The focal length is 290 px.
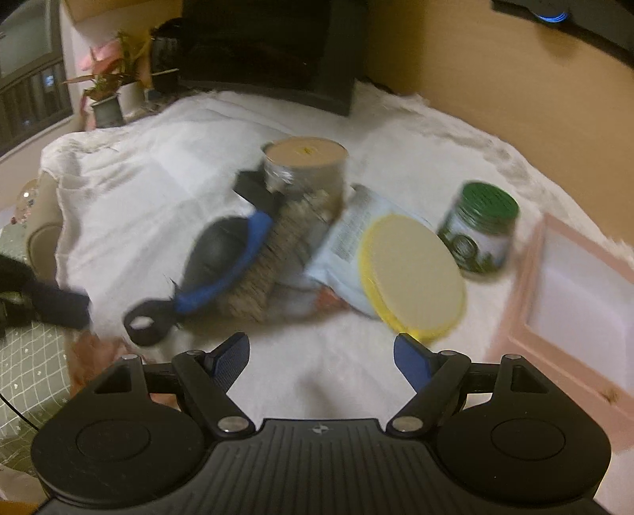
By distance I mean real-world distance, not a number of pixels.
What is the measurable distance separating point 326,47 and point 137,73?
0.930 metres

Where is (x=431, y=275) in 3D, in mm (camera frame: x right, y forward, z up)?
(91, 235, -2)

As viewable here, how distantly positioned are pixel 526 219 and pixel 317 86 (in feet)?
1.144

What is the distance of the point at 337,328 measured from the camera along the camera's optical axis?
0.759 ft

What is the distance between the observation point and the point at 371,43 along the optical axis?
39.3 cm

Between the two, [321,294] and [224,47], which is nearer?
[321,294]

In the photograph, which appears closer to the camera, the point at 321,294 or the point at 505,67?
the point at 321,294

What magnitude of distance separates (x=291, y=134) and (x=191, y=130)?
0.181 meters

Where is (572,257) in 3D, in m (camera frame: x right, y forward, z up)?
(0.289, 0.249, 0.018)

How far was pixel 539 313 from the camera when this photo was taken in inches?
9.43

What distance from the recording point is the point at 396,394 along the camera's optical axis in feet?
0.634

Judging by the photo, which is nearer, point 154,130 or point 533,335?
point 533,335

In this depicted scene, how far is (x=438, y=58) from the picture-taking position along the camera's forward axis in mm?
331

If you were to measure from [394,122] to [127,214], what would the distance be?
40.6 cm

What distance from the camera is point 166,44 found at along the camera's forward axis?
0.657 m

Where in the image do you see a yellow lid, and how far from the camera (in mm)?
(412, 273), 227 mm

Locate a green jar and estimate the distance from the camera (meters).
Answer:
(482, 234), 0.235 meters

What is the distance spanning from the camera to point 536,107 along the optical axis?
262 mm

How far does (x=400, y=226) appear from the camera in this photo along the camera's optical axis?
9.45 inches

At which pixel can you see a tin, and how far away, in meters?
(305, 170), 0.222 meters
